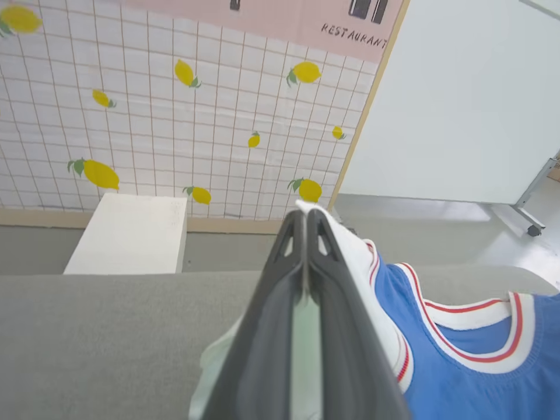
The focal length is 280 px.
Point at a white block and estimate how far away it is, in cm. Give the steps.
Location: (131, 233)
Edge pixels: (83, 233), (185, 233)
Span in the image = 185 - 83 = 102 px
Actual span ≈ 23.6 cm
Depth = focal length × actual span / span in the image = 280 × 23.6 / 102 = 64.8 cm
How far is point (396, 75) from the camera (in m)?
0.951
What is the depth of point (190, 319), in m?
0.335
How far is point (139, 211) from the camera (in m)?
0.765
